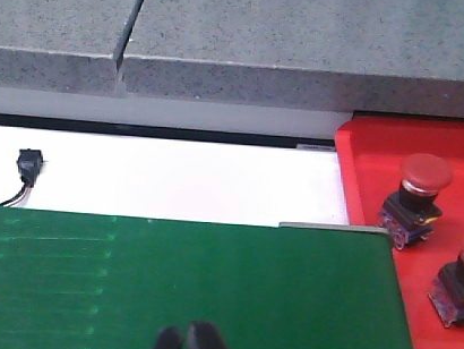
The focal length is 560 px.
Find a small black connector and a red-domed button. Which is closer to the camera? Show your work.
Small black connector: at (29, 162), depth ~ 52.0 cm
Red-domed button: at (427, 172), depth ~ 41.9 cm
Comparison: 41.9 < 52.0
Closer: red-domed button
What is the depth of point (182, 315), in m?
0.342
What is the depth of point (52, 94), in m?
0.550
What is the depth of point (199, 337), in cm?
10.6
